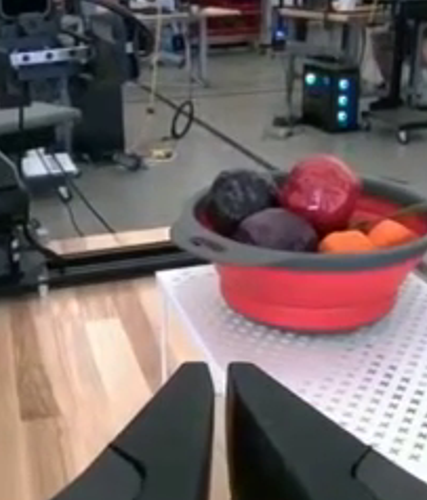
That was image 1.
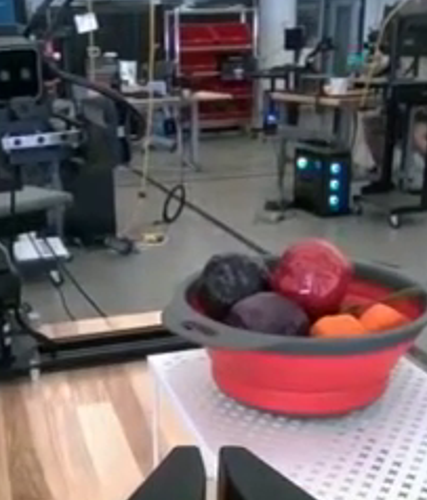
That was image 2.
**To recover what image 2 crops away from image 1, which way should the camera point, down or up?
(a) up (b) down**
(b) down

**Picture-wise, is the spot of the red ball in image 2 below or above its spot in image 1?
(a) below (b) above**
(a) below

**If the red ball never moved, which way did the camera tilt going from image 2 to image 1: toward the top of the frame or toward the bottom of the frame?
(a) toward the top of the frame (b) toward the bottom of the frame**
(b) toward the bottom of the frame

